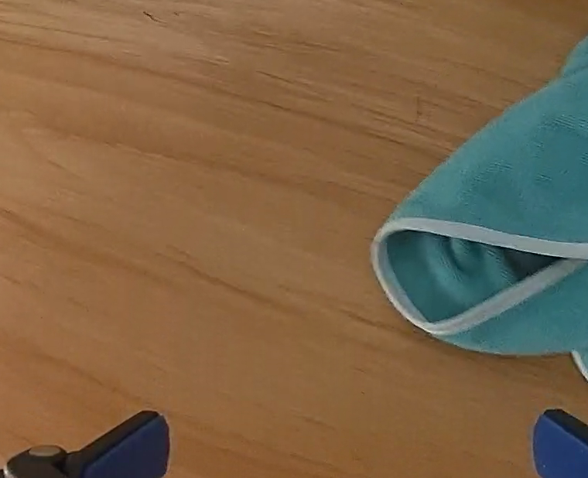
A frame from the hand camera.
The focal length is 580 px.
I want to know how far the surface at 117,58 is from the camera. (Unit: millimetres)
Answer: 339 mm.
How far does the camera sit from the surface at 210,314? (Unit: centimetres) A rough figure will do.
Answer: 29 cm.
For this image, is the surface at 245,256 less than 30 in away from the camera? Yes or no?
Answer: Yes.
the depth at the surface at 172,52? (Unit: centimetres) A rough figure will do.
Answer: 33 cm.
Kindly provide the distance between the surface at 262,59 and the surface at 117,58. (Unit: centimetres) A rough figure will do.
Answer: 9 cm.
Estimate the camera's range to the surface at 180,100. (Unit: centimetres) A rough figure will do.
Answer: 33 cm.
